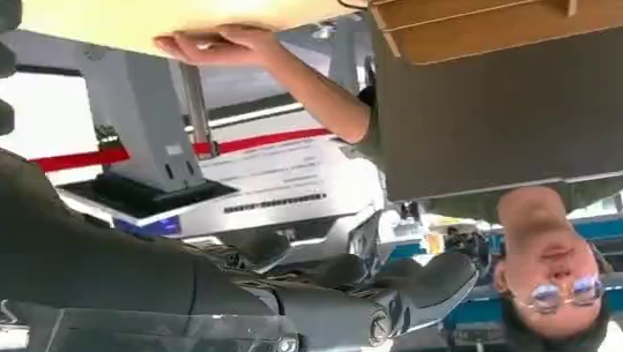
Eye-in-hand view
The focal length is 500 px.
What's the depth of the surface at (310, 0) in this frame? 23.8 in
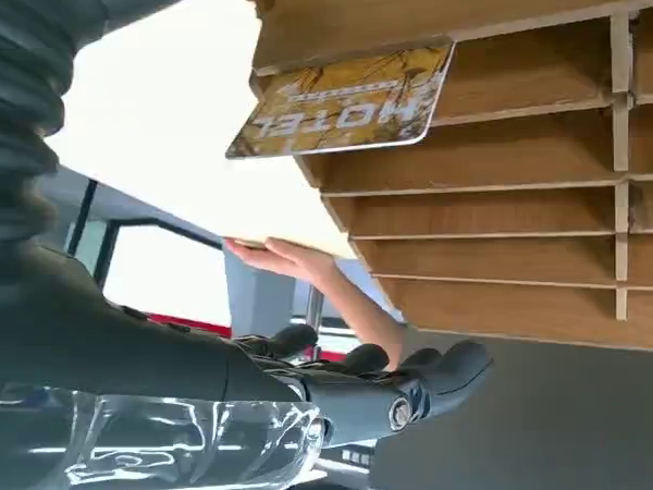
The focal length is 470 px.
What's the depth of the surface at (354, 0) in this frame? 5.2 in
